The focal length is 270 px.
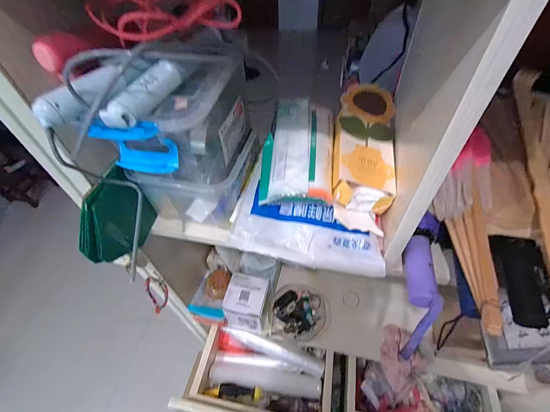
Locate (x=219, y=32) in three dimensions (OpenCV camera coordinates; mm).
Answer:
(-63, -195, 308)

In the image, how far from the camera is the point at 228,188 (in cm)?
40.1

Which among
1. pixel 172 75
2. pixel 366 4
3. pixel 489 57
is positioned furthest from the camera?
pixel 366 4

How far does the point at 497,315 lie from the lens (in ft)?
0.914

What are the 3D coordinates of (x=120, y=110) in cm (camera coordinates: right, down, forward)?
(-14.0, -8.6, 24.7)

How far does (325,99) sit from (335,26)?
3.96 inches

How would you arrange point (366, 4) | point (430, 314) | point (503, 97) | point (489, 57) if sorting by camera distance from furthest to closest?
point (503, 97), point (366, 4), point (430, 314), point (489, 57)

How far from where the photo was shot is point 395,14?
376mm

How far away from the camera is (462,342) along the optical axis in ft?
2.146

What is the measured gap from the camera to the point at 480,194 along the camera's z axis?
351 millimetres

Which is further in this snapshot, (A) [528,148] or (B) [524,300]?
(A) [528,148]

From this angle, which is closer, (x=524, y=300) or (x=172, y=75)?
(x=172, y=75)

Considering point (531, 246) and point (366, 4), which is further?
point (366, 4)

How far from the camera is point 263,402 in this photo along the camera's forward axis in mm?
700

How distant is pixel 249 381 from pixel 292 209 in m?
0.667

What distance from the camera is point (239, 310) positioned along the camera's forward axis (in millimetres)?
637

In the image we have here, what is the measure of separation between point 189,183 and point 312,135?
0.188 metres

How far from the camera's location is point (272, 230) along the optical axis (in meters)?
0.376

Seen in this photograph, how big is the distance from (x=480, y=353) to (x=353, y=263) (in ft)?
1.712

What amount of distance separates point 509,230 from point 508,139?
0.157 m

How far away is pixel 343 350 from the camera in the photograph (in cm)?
72.5

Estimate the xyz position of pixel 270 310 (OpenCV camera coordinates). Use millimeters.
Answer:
(-13, 280, 731)

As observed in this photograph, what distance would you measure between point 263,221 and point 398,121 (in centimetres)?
25.4
